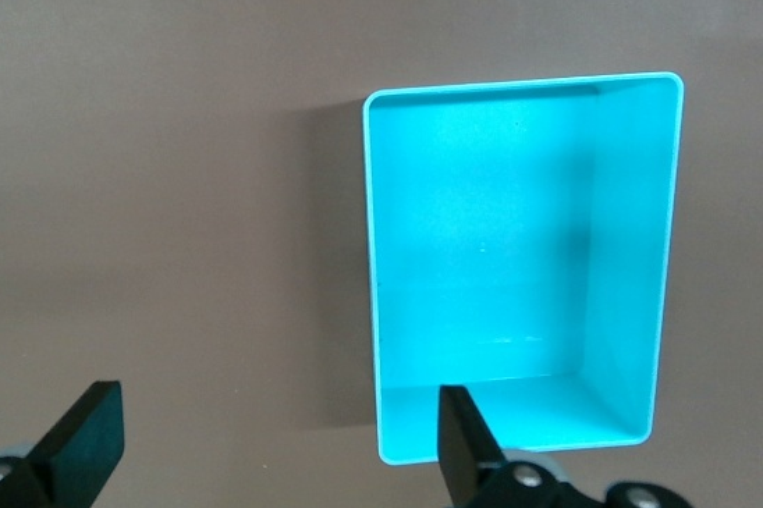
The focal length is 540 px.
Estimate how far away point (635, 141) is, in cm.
45.7
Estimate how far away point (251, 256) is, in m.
0.520
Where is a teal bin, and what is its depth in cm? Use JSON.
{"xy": [520, 198], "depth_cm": 51.8}
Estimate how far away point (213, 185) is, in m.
0.504
